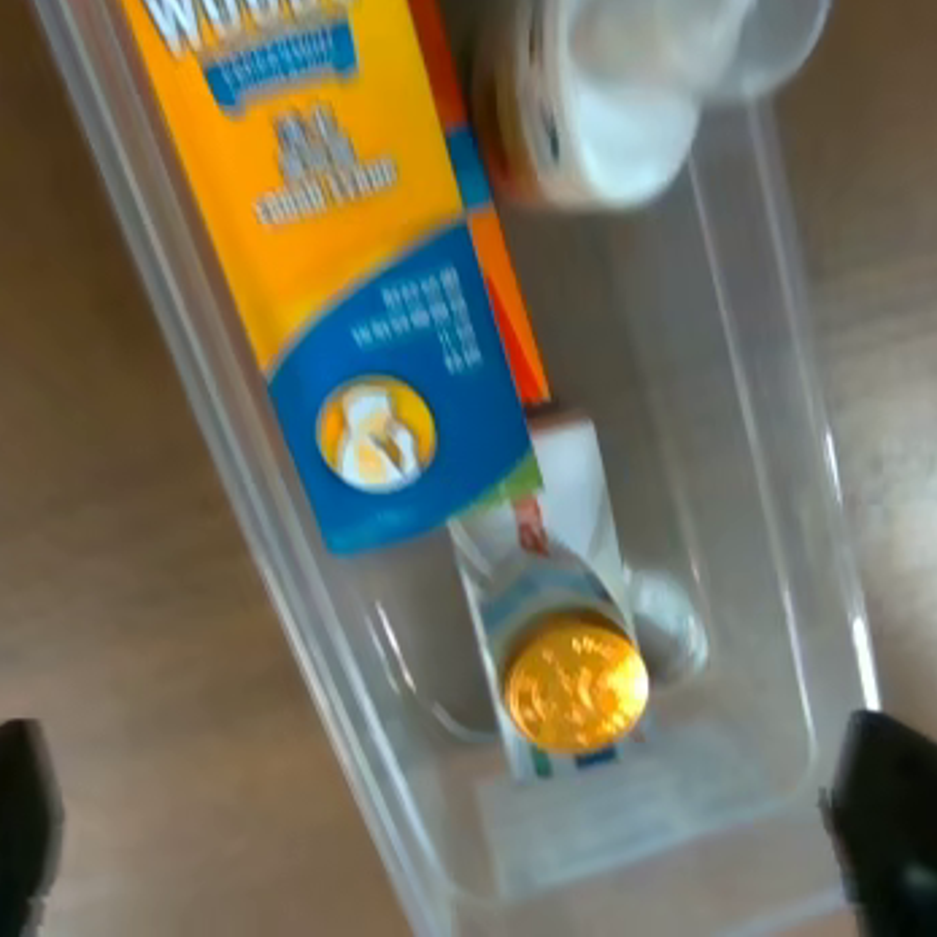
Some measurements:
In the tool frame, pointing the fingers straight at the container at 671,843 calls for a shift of 67 mm right and 155 mm down.
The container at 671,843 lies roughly 207 mm from the fingertips.
